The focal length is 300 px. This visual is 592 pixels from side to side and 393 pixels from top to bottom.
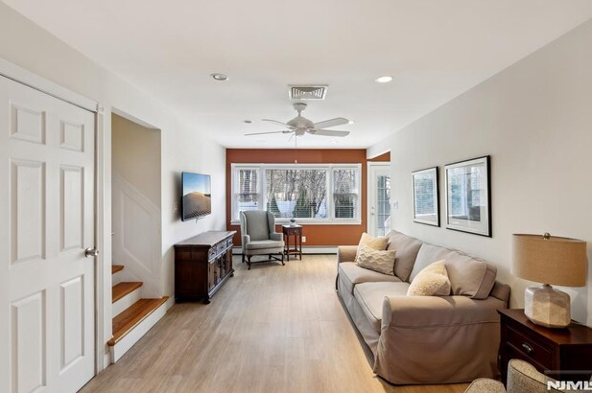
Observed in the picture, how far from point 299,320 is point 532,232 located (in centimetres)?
241

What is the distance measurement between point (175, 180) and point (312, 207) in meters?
3.76

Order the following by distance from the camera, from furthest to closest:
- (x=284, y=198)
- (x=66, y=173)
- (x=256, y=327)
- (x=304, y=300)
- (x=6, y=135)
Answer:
(x=284, y=198) → (x=304, y=300) → (x=256, y=327) → (x=66, y=173) → (x=6, y=135)

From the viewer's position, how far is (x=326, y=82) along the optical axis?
2.79 m

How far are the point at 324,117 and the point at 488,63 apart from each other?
2.03 m

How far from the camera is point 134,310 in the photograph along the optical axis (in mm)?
3237

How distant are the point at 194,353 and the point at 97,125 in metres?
2.16

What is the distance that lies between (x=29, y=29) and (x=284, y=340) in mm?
3107

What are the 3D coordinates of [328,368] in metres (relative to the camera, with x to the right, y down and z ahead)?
(0.27, 1.44, 2.48)

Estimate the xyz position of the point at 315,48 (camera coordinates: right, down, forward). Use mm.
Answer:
(138, -1063, 2123)

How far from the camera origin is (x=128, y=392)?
2194mm

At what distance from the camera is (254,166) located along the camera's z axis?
704cm

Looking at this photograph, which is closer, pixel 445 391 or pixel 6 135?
pixel 6 135

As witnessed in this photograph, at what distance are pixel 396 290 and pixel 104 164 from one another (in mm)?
2934

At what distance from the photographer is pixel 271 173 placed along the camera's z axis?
7074 mm

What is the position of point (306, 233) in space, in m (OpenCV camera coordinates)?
(0.25, 0.88, 7.04)

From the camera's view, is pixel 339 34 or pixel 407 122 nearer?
pixel 339 34

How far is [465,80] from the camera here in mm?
2701

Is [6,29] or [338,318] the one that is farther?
[338,318]

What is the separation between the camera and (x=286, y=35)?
1954 mm

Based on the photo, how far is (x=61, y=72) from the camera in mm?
2067

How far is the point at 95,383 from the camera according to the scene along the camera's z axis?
230 centimetres

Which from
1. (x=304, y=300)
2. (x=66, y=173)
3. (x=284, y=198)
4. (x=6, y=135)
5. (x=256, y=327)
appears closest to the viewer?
(x=6, y=135)
